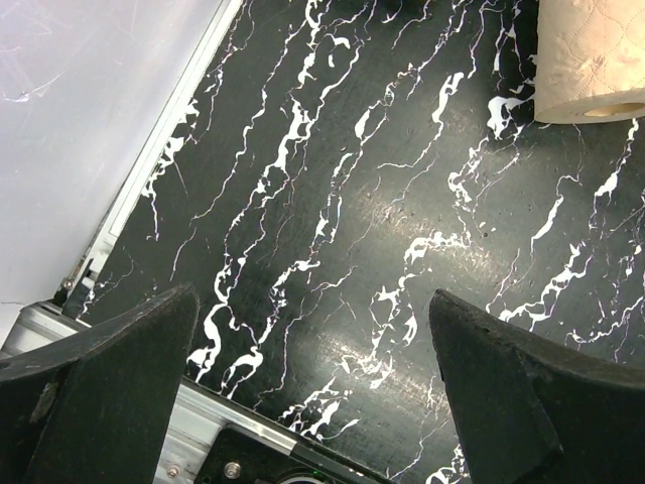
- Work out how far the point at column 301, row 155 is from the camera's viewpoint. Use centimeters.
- ~36.1 centimeters.
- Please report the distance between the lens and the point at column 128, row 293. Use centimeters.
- ~36.0 centimeters.
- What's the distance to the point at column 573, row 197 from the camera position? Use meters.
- ~0.370 meters.
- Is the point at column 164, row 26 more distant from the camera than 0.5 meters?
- Nope.
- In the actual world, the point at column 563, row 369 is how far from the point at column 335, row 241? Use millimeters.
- ~294 millimeters.
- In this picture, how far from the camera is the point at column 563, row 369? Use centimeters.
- ~7.3 centimeters.
